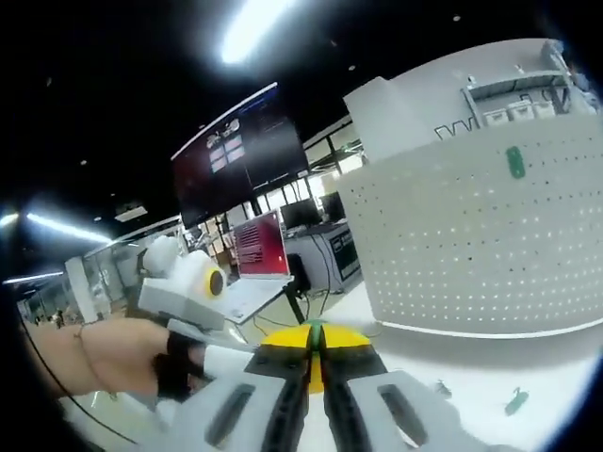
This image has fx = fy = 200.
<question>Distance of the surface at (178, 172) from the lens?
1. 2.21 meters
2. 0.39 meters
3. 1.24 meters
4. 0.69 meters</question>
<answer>4</answer>
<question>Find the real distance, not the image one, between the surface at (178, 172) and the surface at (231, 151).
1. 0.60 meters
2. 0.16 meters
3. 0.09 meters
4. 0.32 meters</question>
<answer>4</answer>
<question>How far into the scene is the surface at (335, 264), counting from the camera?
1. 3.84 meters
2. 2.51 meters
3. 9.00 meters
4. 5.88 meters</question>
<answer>2</answer>
